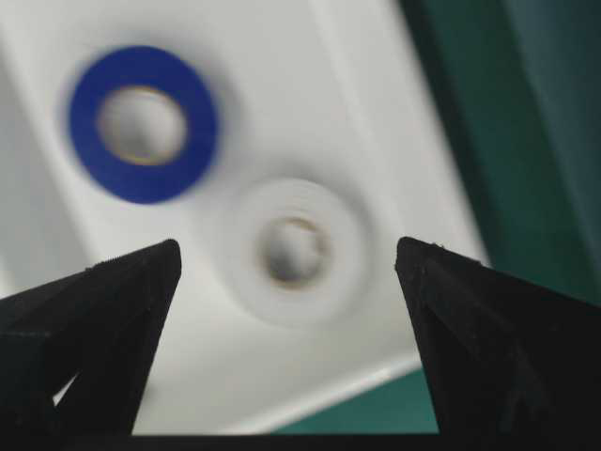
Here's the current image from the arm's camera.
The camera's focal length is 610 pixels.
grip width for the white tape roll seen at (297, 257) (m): 0.072
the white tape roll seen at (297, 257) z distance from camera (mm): 312
